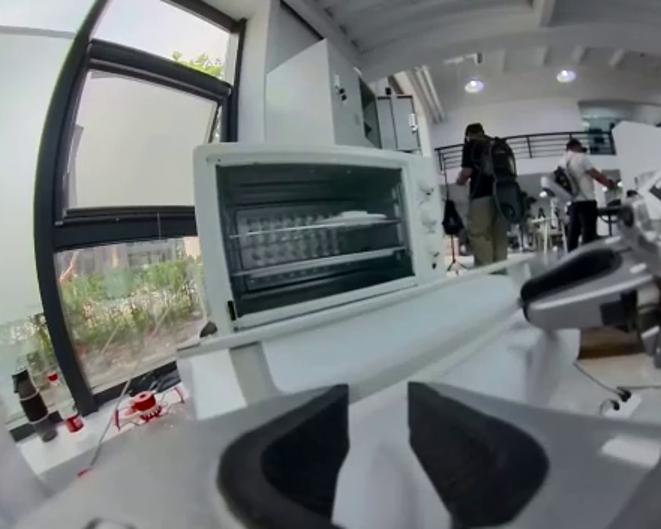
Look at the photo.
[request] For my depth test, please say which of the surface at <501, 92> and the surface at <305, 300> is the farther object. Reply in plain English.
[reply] The surface at <501, 92> is the more distant one.
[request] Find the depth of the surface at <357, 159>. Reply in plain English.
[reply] About 36 cm.
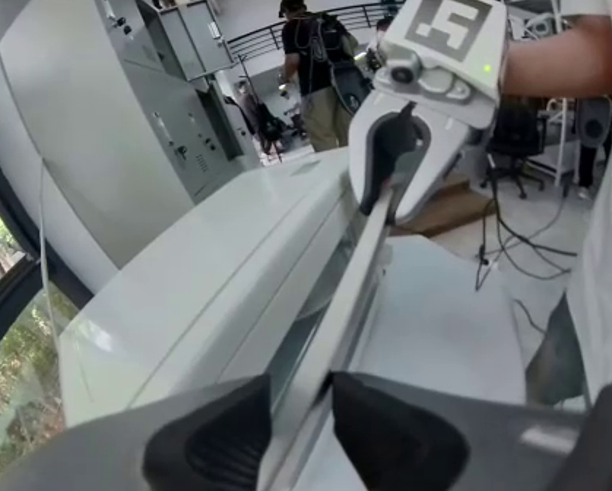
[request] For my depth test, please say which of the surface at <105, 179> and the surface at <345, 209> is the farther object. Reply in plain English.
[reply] The surface at <105, 179> is the more distant one.
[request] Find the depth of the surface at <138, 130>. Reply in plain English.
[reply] About 47 cm.
